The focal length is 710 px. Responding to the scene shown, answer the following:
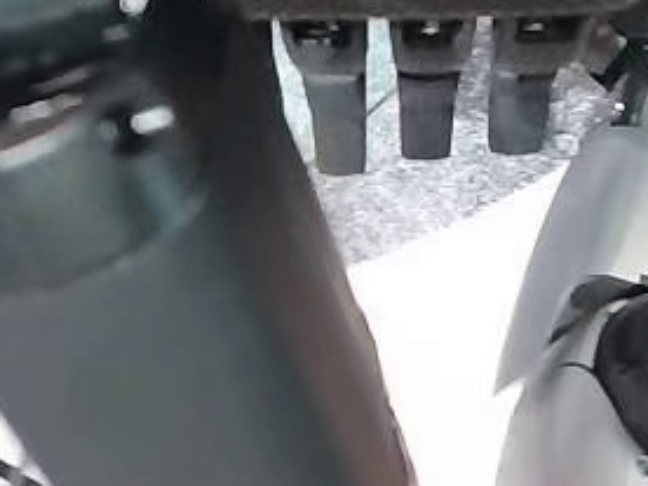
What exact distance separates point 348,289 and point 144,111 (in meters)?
0.037

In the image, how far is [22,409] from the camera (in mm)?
65

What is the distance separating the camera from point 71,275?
0.190ft

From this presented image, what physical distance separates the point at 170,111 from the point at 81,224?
1.1 cm

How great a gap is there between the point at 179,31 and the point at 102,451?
0.039 m

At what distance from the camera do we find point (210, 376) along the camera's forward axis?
65mm

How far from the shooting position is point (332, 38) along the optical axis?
0.436 feet

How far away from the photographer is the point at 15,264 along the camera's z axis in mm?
57

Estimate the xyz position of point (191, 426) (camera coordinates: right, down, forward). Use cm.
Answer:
(-1.3, 1.7, 6.7)

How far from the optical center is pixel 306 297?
7.0 cm

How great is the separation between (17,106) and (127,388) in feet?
0.085

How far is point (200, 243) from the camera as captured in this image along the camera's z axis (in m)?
0.060

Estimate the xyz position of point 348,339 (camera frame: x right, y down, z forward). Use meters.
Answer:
(0.002, 0.010, 0.077)

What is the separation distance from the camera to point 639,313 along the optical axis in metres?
0.263

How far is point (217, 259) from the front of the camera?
62mm

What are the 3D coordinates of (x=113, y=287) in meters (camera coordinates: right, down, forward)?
(-0.017, 0.004, 0.059)
